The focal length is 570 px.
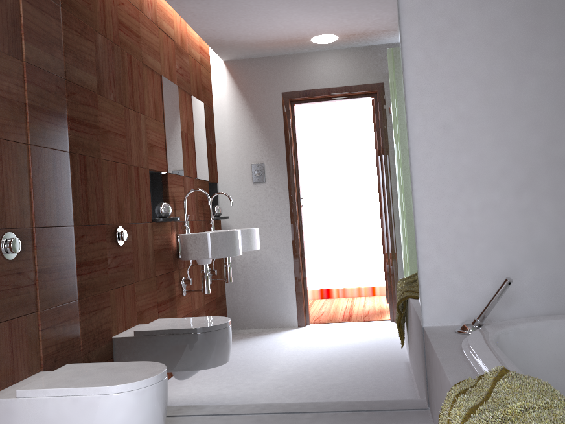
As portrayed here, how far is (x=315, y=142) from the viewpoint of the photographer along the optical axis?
2.34 metres

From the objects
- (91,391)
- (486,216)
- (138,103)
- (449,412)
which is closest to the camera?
(449,412)

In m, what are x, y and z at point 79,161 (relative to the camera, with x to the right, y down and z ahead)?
(-0.87, -0.22, 2.49)

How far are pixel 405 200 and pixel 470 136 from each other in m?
0.36

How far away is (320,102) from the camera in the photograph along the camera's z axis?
2335 millimetres

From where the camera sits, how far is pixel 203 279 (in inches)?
94.7

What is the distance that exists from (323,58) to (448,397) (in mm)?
1444

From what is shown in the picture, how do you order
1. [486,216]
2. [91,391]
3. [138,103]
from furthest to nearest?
[138,103] > [486,216] > [91,391]

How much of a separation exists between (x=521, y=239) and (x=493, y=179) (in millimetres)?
259

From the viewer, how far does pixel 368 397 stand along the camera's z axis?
90.6 inches

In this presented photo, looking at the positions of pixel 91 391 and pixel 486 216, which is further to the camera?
pixel 486 216

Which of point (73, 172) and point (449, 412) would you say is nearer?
point (449, 412)

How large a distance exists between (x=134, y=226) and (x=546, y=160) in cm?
170

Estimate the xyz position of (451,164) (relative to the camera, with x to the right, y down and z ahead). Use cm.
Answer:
(67, -19, 228)

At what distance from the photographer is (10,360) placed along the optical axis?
2.02 metres

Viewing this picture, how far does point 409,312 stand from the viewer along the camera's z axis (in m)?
2.28

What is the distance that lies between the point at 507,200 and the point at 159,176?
1419mm

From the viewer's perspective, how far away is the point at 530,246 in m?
2.23

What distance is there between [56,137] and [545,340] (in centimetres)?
206

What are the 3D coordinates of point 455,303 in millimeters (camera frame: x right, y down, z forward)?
(686, 364, 2273)

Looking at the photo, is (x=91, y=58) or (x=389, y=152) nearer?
(x=389, y=152)

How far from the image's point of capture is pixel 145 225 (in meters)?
2.45

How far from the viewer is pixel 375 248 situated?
2.30 m
